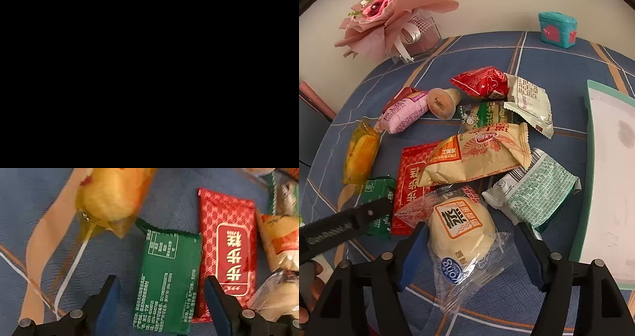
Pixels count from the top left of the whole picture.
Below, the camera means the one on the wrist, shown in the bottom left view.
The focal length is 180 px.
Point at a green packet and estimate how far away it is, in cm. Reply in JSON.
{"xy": [169, 281], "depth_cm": 14.3}
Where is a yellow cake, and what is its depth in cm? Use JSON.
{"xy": [117, 175], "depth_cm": 12.4}
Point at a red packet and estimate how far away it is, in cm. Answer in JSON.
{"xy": [228, 246], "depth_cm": 17.5}
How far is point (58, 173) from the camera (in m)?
0.18
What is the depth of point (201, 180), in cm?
20.1
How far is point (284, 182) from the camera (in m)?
0.20
